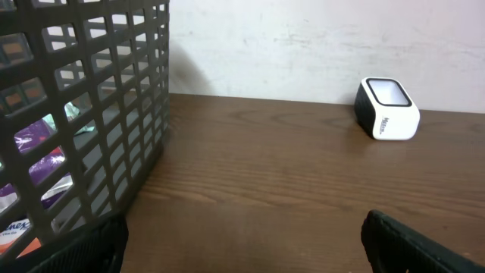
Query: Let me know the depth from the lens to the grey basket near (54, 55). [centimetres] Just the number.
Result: 13.6
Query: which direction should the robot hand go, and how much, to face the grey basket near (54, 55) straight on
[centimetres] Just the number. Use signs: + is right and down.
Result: [-10.5, -5.3]
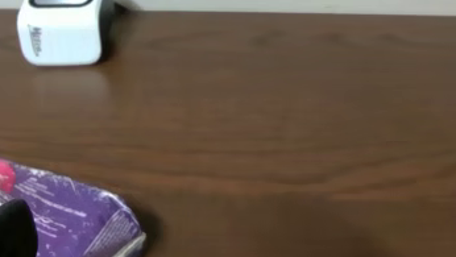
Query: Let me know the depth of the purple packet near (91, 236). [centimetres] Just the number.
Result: 22.0
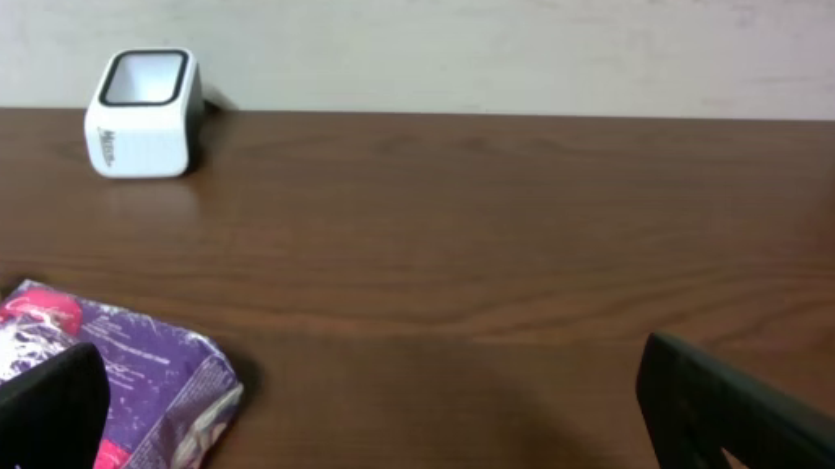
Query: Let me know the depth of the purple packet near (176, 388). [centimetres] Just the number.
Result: 22.0
